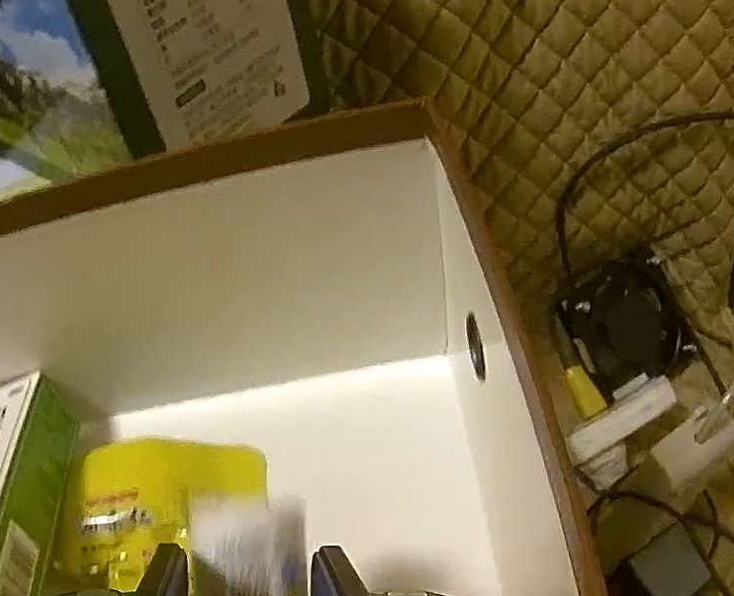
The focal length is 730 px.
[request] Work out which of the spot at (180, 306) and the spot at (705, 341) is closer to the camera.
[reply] the spot at (180, 306)
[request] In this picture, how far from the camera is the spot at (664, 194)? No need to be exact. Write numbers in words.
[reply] fifty-nine centimetres
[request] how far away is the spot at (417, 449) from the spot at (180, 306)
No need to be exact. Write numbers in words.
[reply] ten centimetres
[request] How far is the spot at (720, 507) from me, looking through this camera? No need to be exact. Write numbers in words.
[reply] fifty-six centimetres
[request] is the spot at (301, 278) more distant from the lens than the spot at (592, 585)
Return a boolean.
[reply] true
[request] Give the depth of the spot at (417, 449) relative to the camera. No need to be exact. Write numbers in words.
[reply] twenty-seven centimetres
